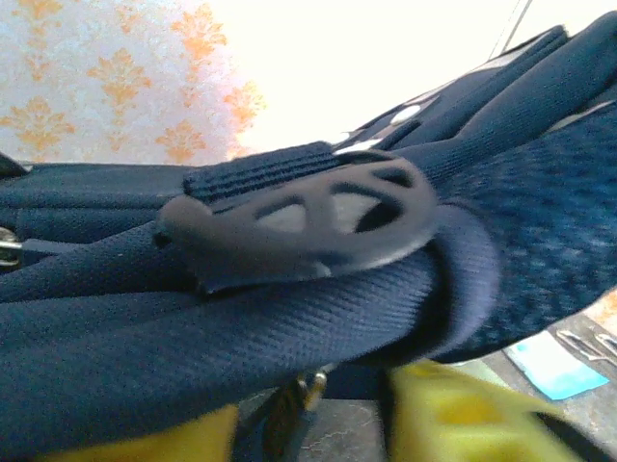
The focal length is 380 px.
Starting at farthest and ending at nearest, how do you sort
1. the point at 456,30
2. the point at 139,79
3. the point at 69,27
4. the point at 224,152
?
the point at 456,30 > the point at 224,152 > the point at 139,79 > the point at 69,27

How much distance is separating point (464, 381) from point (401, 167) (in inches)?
1.69

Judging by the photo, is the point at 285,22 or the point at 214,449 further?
the point at 285,22

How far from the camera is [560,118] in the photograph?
11.1 cm

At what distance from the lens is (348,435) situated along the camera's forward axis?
23.5cm

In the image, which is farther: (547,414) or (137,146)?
(137,146)

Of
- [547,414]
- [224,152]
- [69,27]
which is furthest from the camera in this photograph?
[224,152]

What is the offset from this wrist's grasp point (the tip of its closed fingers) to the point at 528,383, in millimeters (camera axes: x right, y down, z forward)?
(200, 101, 242)

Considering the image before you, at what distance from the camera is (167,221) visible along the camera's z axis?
0.224ft

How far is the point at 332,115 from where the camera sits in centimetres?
54.7

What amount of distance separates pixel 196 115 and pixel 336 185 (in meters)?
0.422

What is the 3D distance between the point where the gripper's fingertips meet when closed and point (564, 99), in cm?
11.0

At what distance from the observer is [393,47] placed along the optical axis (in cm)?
53.4

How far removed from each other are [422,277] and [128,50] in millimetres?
418

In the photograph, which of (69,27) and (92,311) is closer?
(92,311)

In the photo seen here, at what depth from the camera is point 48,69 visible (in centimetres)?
35.2

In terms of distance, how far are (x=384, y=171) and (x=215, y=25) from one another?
40.8cm

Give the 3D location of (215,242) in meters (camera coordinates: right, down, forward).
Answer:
(-0.014, 0.002, 0.060)

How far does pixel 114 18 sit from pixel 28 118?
0.128 metres

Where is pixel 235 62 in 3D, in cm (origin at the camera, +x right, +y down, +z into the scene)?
(-7.9, -19.6, 43.6)

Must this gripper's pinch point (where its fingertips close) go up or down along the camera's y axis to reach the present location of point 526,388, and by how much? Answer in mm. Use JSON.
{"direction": "down", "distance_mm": 102}

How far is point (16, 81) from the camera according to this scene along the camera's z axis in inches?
13.60

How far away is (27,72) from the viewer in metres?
0.346

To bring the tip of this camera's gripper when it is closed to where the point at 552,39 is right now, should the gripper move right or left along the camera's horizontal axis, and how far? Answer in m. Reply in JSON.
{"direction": "right", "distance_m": 0.117}

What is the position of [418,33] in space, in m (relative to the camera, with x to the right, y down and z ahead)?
(0.165, -0.286, 0.541)

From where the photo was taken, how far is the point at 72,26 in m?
0.344

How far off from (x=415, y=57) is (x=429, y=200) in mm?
579
